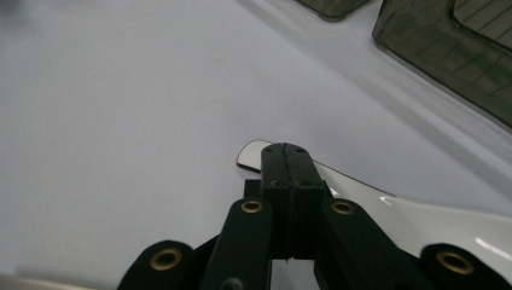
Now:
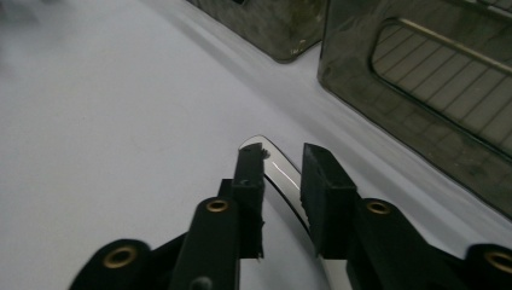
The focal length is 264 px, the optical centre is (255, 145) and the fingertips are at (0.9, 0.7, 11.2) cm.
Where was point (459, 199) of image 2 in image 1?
out of view
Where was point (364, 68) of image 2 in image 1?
[440, 15]
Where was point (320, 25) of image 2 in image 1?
out of view
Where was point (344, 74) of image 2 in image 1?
[412, 25]
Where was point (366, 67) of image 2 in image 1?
[445, 12]
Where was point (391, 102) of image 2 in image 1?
[467, 55]
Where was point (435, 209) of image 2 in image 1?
out of view
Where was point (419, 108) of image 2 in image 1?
[504, 56]
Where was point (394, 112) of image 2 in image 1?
[466, 70]
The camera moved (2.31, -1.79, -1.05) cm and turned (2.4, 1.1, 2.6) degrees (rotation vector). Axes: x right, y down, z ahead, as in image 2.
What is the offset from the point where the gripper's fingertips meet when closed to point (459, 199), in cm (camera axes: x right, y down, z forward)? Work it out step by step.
In image 1: out of view, so can't triangulate
Depth: about 12.3 cm
Right of the camera = (x - centre x) * depth / focal length = (459 - 255) * 12.3 / 264 = 9.5 cm
Down from the camera = (y - centre y) * depth / focal length = (199 - 145) * 12.3 / 264 = 2.5 cm
Offset = (right, down, depth) - fingertips = (9.5, 2.5, 12.3) - (0.9, 0.7, 11.2) = (8.6, 1.8, 1.1) cm
Between the fingers? no
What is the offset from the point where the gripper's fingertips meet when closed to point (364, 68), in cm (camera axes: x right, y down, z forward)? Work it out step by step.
In image 1: (440, 15)
Lens distortion: small
Without the rotation = (440, 15) rotated by (-2.4, -1.1, -2.6) degrees = (423, 22)
Disparity in x = 423 - 364 = 59 px
Pixels from centre = 423 - 255 = 168 px
Depth = (focal length * move right - pixels from centre * move ahead) / disparity = (264 * 2.31 - 168 * (-1.05)) / 59 = (609.84 - (-176.4)) / 59 = 786.24 / 59 = 13.3 cm
Right of the camera = (x - centre x) * depth / focal length = (364 - 255) * 13.3 / 264 = 5.5 cm
Down from the camera = (y - centre y) * depth / focal length = (68 - 145) * 13.3 / 264 = -3.9 cm
Offset = (right, down, depth) - fingertips = (5.5, -3.9, 13.3) - (0.9, 0.7, 11.2) = (4.6, -4.6, 2.1) cm
Between the fingers? no
